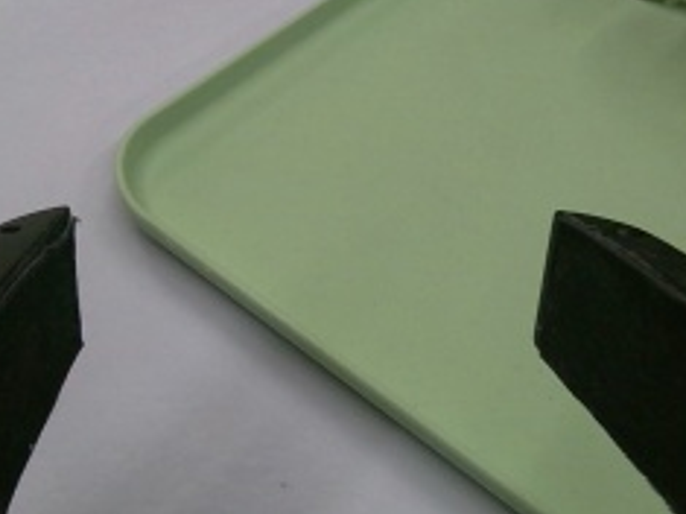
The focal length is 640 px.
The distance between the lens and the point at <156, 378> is 17.5 cm.
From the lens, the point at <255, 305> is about 18.5 cm away.
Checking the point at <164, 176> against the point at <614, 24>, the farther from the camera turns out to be the point at <614, 24>.
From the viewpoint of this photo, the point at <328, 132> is 24.6 cm away.
